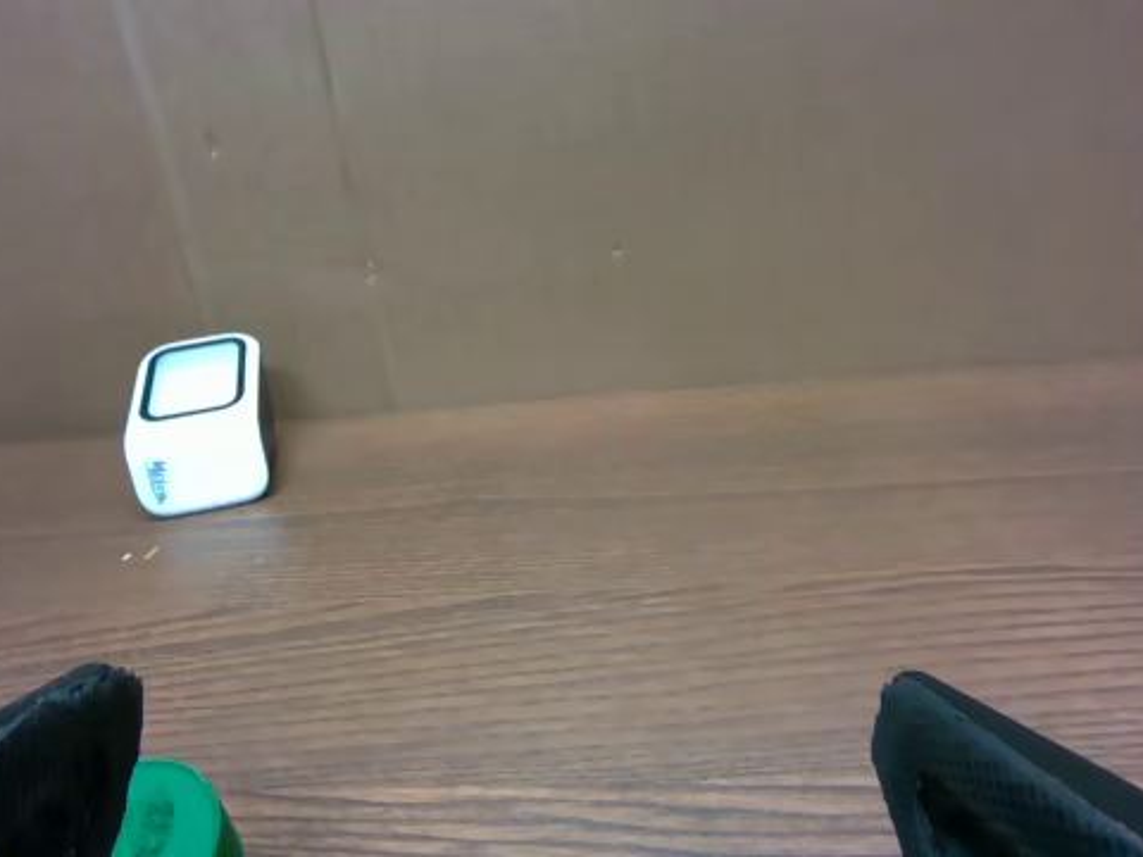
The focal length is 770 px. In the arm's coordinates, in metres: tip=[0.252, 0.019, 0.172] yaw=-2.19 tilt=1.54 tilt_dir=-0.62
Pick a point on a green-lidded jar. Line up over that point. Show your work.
Green-lidded jar: at (175, 824)
Spot straight below the gripper: below the image
Error right in the image ≈ -0.103 m
Error up in the image ≈ 0.067 m
Image right, in the arm's axes = (cos(yaw), sin(yaw)) = (cos(-2.19), sin(-2.19)) = (-0.580, -0.814)
Image up, in the arm's axes = (-sin(yaw), cos(yaw)) = (0.814, -0.580)
Move = error right × image right + error up × image up = -0.103 × (-0.580, -0.814) + 0.067 × (0.814, -0.580) = (0.114, 0.045) m
Target = tip + move = (0.252, 0.019) + (0.114, 0.045) = (0.366, 0.064) m
Length of the move = √(0.114² + 0.045²) = 0.123 m
Lined up before moving (within 0.02 m)? 0.123 ≥ 0.02, so no
